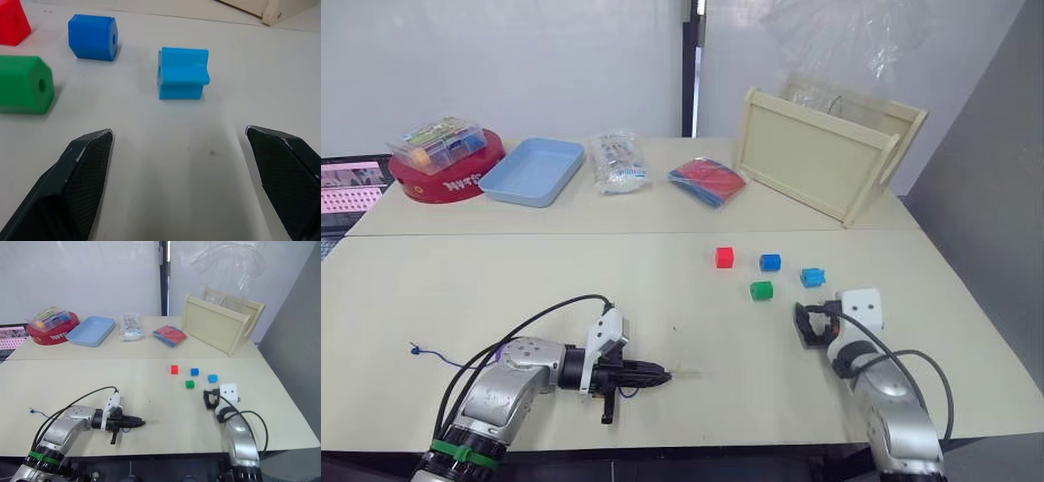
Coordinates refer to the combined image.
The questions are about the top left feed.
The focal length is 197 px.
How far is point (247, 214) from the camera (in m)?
0.09
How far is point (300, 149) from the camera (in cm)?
6.7
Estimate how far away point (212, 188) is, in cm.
9.6
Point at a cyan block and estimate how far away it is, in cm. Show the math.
Location: (183, 73)
Edges: (183, 48), (183, 98)
Span in the image = 98 - 48 = 50 px
Real span: about 3.3 cm
Distance = focal length * real span / span in the image = 197 * 3.3 / 50 = 13.0 cm
